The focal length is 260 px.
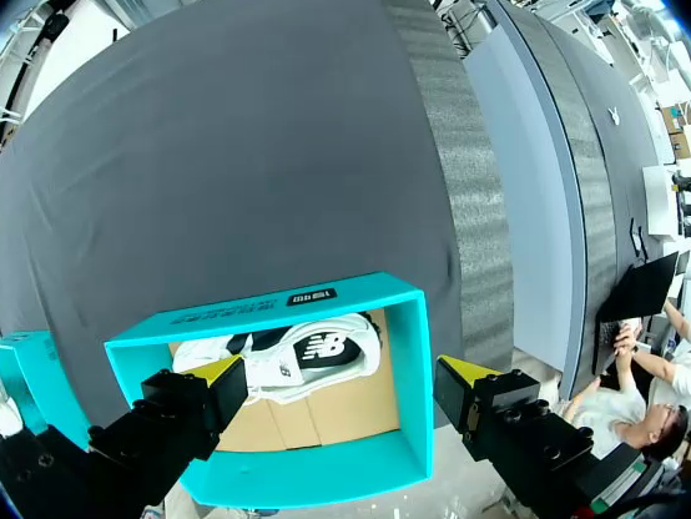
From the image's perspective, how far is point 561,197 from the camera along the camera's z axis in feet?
1.688

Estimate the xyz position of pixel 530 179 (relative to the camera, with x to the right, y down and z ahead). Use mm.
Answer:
(550, -239, 614)

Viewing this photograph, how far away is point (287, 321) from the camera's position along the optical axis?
23.0cm

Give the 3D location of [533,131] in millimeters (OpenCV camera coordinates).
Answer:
(532, -362, 540)

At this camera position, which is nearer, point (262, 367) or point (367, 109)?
point (262, 367)

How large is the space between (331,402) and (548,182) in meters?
0.754

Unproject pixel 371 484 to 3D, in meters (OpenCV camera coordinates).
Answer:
(0.039, 0.330, 0.280)

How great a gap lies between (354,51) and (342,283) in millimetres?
389

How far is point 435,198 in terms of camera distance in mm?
384

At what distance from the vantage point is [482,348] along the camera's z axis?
42.1 centimetres

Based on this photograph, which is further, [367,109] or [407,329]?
[367,109]

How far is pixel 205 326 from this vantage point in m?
0.241

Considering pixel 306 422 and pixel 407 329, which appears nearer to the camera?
pixel 407 329

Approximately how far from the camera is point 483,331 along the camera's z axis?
41.8 centimetres

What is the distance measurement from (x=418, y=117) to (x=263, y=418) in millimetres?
558

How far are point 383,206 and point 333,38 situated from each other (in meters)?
0.323

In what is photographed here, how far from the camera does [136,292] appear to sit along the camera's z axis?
0.330 meters

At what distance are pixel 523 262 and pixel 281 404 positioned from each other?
0.807 meters

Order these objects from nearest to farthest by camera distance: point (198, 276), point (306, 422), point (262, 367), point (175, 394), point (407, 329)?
point (175, 394)
point (262, 367)
point (407, 329)
point (198, 276)
point (306, 422)

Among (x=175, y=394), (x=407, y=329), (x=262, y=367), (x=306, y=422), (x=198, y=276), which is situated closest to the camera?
(x=175, y=394)

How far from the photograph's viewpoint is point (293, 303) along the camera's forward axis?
279 millimetres

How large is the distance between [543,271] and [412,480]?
688 mm

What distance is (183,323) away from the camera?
0.854 ft
